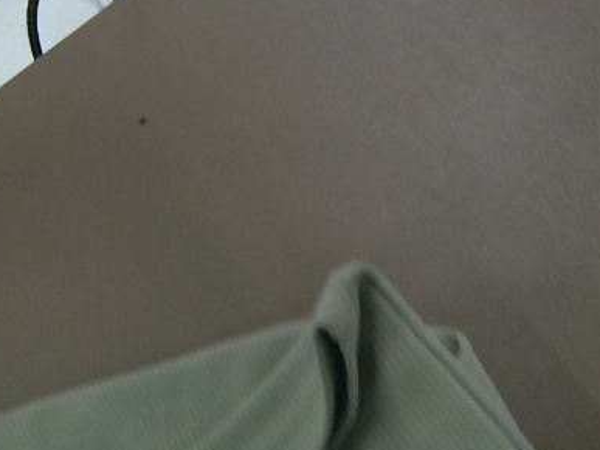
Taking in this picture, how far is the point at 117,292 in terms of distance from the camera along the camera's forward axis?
0.300 metres

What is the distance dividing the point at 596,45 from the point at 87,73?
0.235 m

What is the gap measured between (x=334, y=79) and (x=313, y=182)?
0.047 meters

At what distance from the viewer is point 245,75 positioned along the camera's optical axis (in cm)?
31.5

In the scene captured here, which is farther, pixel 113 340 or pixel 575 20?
pixel 113 340

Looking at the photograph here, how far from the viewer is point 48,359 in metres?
0.302

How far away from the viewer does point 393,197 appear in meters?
0.263

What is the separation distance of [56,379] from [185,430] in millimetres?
66

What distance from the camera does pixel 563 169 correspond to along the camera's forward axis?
0.241m

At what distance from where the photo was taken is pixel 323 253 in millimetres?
267

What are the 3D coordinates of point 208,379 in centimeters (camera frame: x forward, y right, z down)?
(26.7, -3.3, 5.6)

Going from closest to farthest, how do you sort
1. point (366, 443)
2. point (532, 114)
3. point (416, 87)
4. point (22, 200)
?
1. point (366, 443)
2. point (532, 114)
3. point (416, 87)
4. point (22, 200)

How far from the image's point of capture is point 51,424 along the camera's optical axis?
288 millimetres

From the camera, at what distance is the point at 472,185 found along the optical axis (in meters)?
0.253

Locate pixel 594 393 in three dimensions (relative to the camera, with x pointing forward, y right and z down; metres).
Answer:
(0.213, 0.089, 0.051)

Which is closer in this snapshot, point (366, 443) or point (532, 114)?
point (366, 443)

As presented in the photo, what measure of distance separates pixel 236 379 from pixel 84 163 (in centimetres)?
13.4

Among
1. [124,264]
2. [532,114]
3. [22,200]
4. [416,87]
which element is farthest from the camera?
[22,200]

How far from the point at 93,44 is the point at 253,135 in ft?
0.380

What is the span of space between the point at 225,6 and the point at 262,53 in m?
0.038

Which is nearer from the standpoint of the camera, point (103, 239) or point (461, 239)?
point (461, 239)

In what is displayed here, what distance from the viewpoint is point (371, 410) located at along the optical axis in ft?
0.756

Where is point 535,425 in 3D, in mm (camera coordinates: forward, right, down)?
(217, 72, 62)
